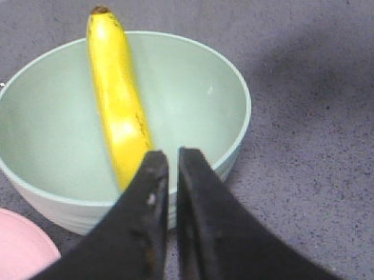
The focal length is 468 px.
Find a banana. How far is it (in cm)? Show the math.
Position in the image: (117, 102)
Edges: (96, 102), (138, 91)
Size in pixels = sqrt((138 - 96)^2 + (102 - 91)^2) = 43 px
Physical size ≈ 3.6 cm
Distance from the camera = focal length * physical size / size in pixels = 468 * 3.6 / 43 = 39.2 cm
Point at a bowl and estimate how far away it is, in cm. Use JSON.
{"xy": [35, 139], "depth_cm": 38.9}
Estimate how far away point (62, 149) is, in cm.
41.1
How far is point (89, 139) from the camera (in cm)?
43.6
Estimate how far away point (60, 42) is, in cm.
60.0
